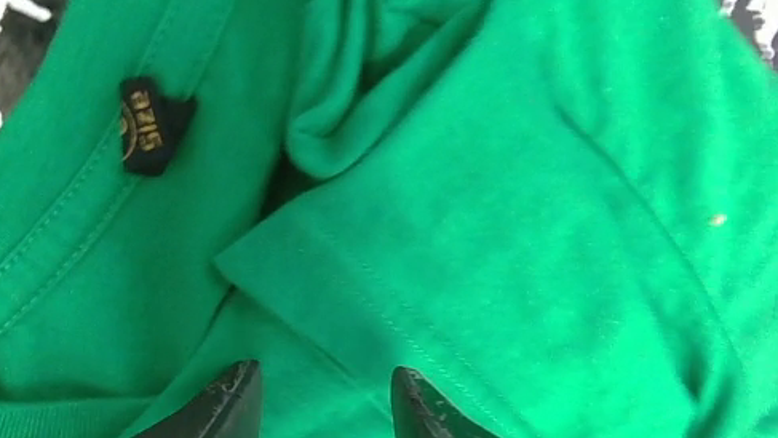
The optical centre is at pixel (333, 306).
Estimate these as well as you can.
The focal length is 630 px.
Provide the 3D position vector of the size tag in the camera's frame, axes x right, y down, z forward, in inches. (-1.3, -1.4, 4.7)
